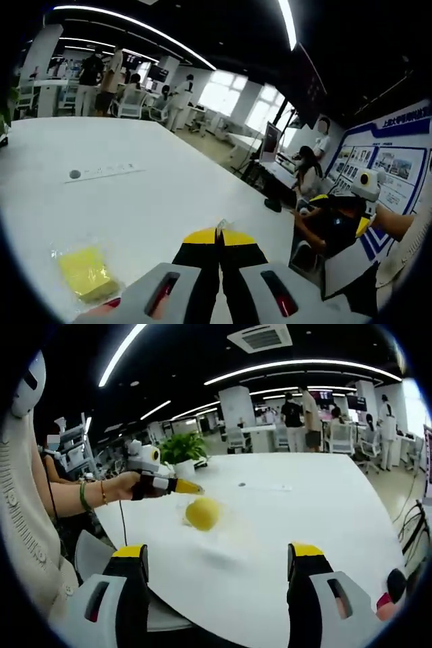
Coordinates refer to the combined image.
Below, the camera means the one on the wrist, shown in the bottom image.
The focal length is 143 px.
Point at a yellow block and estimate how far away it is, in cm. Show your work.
Pixel: (202, 513)
Endpoints: (195, 527), (210, 497)
Size in the image = √((210 − 195)² + (527 − 497)²) = 34 px
True size ≈ 7.4 cm
Depth = focal length × true size ÷ size in the image = 143 × 7.4 ÷ 34 = 31.1 cm
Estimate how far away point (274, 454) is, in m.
1.10
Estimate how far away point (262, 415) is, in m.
5.37
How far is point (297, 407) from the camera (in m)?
2.20
